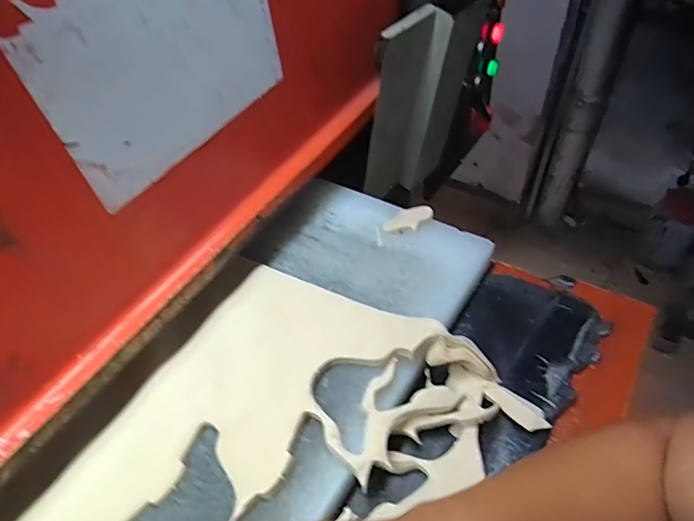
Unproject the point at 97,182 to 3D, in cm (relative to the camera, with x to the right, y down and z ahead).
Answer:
(-20.3, -6.3, 40.5)

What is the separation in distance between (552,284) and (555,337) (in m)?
0.081

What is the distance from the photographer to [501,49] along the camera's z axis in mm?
1561

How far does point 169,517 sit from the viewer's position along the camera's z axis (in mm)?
437

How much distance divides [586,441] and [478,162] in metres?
1.727

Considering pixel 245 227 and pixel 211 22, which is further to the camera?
pixel 245 227

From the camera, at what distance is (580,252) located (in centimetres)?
203.7

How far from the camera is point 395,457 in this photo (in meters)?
0.472

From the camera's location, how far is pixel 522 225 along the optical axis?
2065 millimetres

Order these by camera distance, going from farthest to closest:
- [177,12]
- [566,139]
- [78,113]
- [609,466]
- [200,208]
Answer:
[566,139]
[200,208]
[177,12]
[78,113]
[609,466]

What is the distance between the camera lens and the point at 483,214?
7.018 feet

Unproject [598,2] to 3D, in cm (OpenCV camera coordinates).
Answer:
(69.3, -70.5, 136.8)

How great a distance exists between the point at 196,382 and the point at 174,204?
0.187 m

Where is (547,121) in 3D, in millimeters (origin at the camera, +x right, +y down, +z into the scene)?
(675, -464, 1654)

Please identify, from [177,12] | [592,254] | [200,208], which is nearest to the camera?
[177,12]

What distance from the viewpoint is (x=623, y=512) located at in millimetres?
294

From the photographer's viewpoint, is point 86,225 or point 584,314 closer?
point 86,225

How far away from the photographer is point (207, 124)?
48.0 centimetres

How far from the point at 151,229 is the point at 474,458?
391 mm

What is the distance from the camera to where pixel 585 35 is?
144.2 cm

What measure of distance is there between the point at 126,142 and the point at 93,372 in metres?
0.208

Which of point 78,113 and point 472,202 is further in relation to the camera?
point 472,202

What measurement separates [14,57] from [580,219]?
2.092 metres
